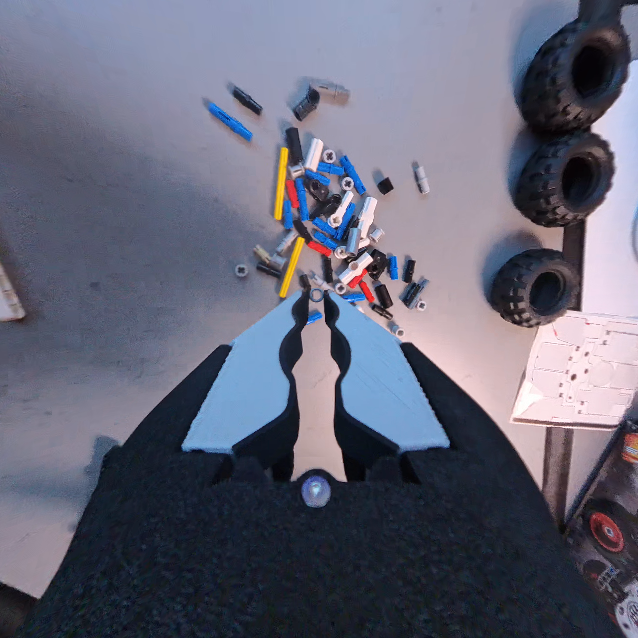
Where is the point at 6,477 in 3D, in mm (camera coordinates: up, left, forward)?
(-102, 201, 173)

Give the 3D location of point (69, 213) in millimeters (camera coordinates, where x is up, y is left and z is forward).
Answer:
(58, 136, 146)

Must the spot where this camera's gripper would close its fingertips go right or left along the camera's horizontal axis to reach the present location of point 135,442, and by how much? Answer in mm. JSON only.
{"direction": "left", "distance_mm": 44}

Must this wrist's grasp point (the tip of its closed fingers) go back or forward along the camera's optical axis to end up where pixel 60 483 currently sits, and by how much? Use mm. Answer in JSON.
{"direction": "forward", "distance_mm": 27}

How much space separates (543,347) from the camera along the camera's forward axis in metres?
0.224

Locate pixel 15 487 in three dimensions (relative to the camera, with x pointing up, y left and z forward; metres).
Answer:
(-0.110, 0.199, 0.175)

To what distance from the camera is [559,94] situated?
153mm

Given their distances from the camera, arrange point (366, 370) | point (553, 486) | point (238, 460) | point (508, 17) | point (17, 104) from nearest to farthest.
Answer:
point (238, 460) < point (366, 370) < point (17, 104) < point (508, 17) < point (553, 486)

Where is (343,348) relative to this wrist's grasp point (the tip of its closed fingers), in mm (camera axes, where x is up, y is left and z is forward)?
(-25, -9, -53)

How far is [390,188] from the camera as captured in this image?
167 millimetres

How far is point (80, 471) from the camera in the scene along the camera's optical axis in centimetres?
18.1

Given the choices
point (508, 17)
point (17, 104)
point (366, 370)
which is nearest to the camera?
point (366, 370)

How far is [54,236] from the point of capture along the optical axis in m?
0.147

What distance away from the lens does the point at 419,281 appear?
0.192 metres

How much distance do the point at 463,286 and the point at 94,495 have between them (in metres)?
0.219

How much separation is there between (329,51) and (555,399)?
31.3 cm

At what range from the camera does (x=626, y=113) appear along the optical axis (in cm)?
18.6

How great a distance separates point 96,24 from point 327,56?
4.52 inches

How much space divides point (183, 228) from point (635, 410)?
1.418 feet

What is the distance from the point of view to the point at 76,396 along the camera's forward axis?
169 mm

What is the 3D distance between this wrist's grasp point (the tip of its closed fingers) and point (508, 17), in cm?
20.3

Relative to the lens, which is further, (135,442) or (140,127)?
(140,127)

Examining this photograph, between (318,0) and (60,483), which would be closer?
(318,0)

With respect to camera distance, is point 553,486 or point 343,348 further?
point 553,486

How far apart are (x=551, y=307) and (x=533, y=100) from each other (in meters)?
0.133

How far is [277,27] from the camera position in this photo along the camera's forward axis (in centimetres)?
14.3

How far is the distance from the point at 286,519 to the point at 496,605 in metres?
0.033
